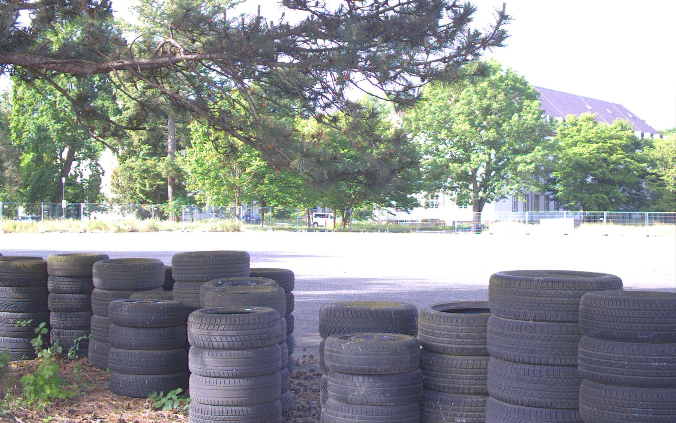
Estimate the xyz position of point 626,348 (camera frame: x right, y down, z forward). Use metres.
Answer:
(1.42, 0.69, 5.90)

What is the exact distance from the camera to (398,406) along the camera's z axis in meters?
6.93

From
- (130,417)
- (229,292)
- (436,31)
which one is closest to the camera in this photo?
(130,417)

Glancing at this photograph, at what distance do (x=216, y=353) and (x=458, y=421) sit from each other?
5.67 ft

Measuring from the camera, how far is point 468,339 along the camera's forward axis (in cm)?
707

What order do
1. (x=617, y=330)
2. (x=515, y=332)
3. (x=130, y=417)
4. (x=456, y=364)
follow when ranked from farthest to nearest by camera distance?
1. (x=130, y=417)
2. (x=456, y=364)
3. (x=515, y=332)
4. (x=617, y=330)

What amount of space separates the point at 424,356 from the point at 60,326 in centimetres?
544

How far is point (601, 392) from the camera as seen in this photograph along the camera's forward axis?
606 centimetres

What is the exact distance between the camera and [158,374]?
30.6 feet

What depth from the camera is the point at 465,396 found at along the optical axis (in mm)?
7061

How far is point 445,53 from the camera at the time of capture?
11133mm

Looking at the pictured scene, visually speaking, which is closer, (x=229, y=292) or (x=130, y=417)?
(x=130, y=417)

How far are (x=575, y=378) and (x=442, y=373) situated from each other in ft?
3.25

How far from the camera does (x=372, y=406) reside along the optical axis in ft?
22.7

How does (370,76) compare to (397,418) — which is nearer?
(397,418)

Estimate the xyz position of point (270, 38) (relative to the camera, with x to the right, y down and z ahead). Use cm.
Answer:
(-59, -152, 1093)

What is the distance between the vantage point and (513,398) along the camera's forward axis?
21.4 feet

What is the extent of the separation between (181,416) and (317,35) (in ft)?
12.1

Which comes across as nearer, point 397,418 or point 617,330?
point 617,330

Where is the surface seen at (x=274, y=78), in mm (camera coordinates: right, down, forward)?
(-591, -1223, 11559)

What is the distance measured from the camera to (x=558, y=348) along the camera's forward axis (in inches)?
251

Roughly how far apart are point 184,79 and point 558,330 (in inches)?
228

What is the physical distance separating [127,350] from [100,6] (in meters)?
4.37
